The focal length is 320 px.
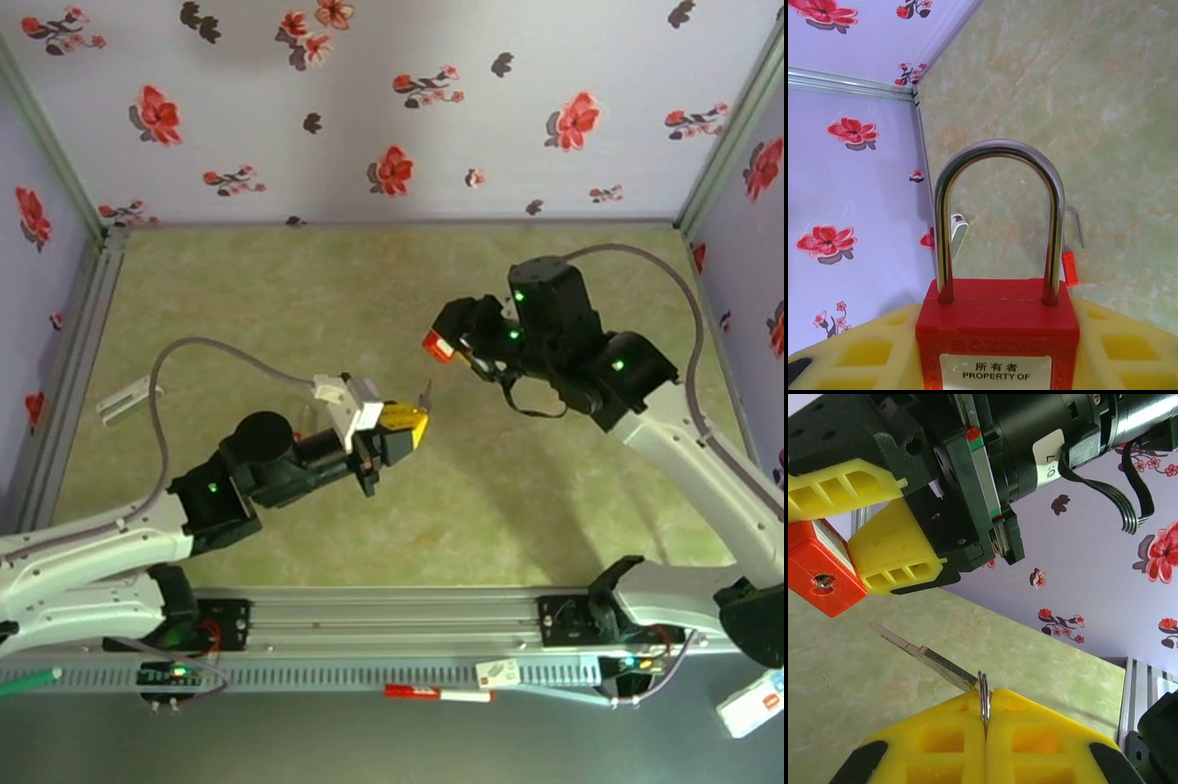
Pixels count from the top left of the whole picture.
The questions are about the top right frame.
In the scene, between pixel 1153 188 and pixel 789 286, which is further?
pixel 789 286

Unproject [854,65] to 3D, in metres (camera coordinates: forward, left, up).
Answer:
(0.747, 0.303, 0.305)

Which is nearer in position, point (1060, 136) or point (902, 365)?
point (902, 365)

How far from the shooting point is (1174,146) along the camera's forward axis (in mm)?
323

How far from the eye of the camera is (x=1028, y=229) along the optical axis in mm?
503

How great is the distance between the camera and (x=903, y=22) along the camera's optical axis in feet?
2.098

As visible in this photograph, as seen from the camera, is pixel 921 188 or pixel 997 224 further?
pixel 921 188

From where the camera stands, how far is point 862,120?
2.665 feet

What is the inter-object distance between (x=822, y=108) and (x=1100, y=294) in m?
0.727

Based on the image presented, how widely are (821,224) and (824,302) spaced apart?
0.548 ft

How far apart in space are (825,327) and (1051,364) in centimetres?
71.9

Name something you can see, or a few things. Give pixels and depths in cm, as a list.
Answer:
- red plastic-bodied padlock [997,313]: 7.8 cm
- steel shackle [999,152]: 7.4 cm

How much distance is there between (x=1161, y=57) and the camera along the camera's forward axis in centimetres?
33.0

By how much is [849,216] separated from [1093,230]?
22.14 inches

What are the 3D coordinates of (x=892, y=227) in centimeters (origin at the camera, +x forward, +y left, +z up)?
(79.0, 22.4, -8.2)

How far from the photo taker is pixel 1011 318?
0.075 meters

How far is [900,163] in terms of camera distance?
84.4cm

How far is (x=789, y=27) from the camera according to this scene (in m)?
0.609
